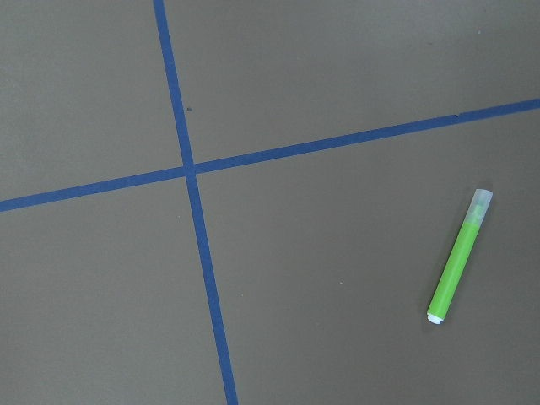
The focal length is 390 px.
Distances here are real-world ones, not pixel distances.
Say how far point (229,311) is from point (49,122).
around 10.0 in
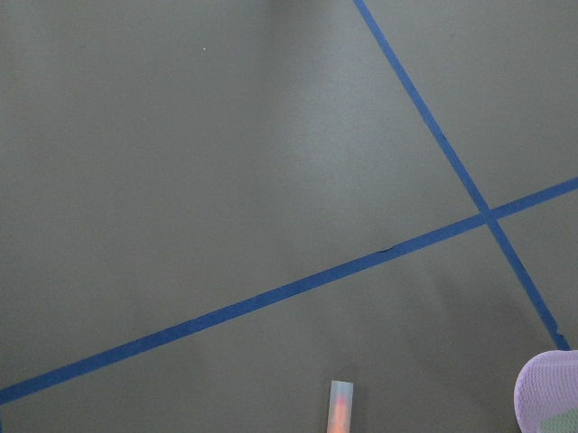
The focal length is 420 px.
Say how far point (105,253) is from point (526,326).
around 13.2 in
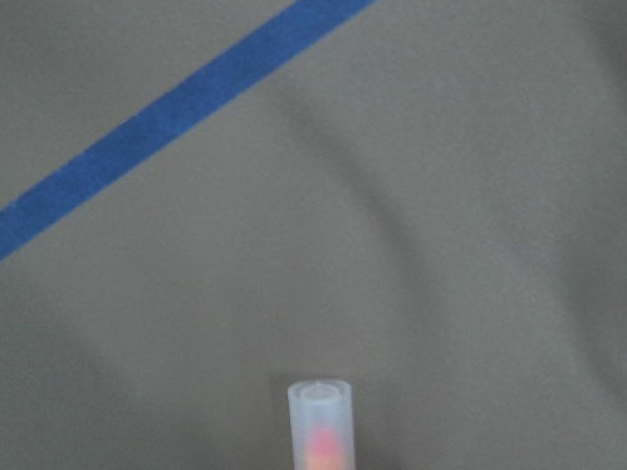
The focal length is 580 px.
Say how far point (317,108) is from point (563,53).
around 2.3 in
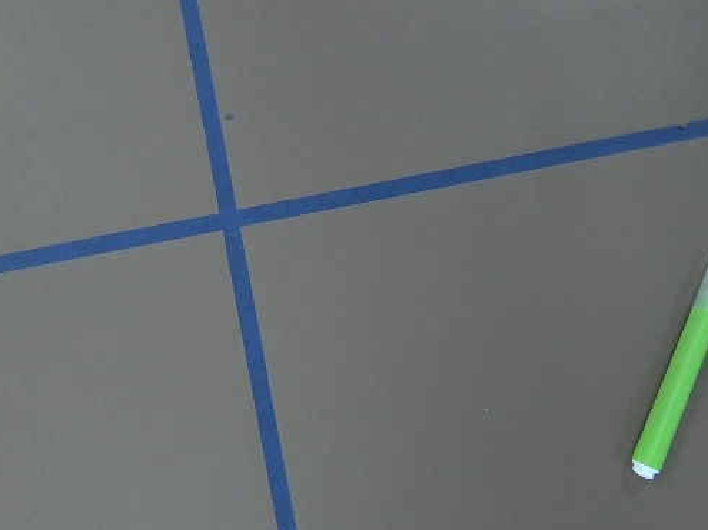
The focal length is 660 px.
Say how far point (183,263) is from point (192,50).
around 4.9 in
